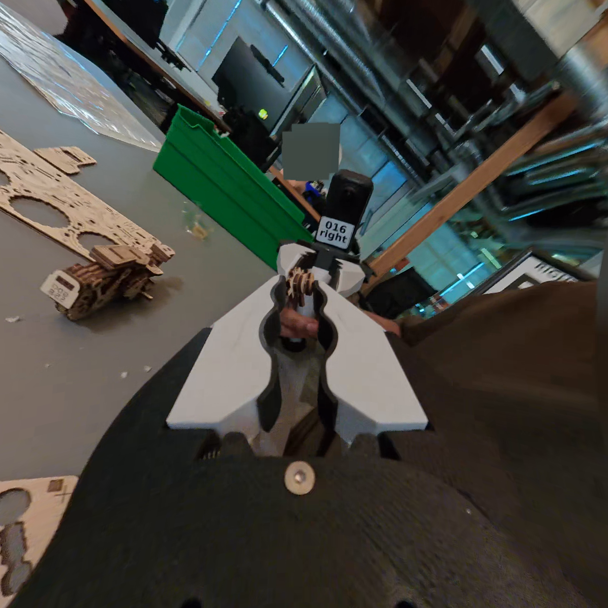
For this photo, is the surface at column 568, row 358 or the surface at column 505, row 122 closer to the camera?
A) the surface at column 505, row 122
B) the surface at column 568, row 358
B
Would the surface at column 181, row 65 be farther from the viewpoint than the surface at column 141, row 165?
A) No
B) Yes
B
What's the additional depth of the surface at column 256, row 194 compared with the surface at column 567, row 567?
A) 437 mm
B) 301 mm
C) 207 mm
B
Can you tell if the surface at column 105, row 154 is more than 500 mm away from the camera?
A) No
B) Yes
A
